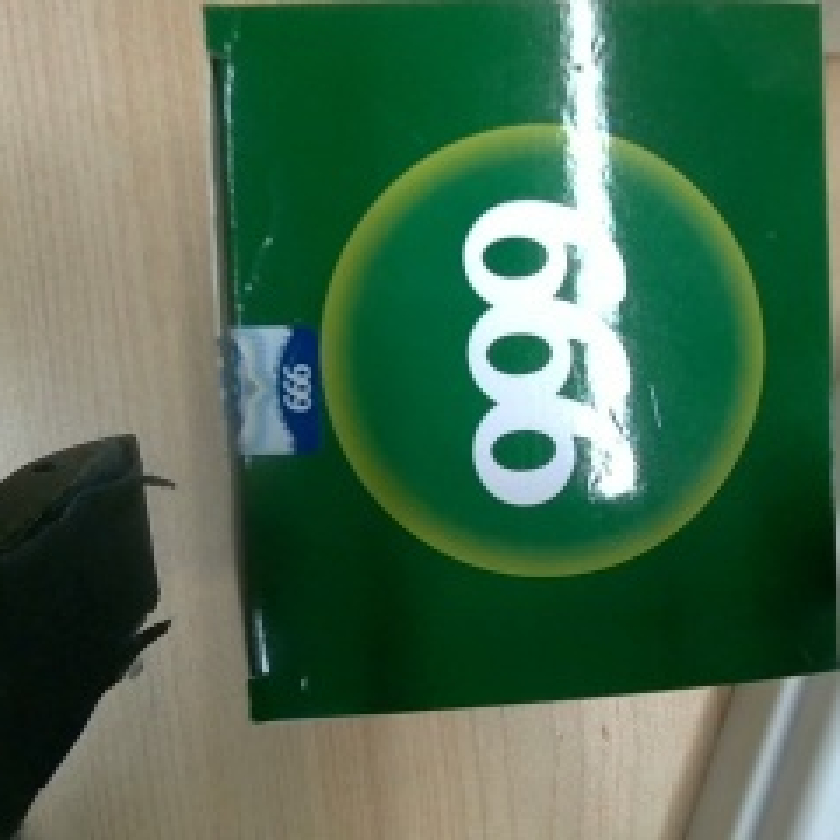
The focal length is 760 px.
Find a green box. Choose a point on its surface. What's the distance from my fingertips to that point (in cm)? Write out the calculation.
Where the fingertips would meet: at (516, 478), depth ~ 11.2 cm
Green box: at (523, 173), depth ~ 9.0 cm
Ahead = object depth - fingertip depth = 9.0 - 11.2 = -2.2 cm
Right of the fingertips ~ -0.1 cm
Down from the fingertips ~ -3.8 cm
Distance = sqrt(ahead**2 + right**2 + down**2) = sqrt((-2.2)**2 + (-0.1)**2 + (-3.8)**2) = 4.4 cm
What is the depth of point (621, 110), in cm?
9.1
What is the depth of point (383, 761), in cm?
17.0
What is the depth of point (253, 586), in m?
0.091
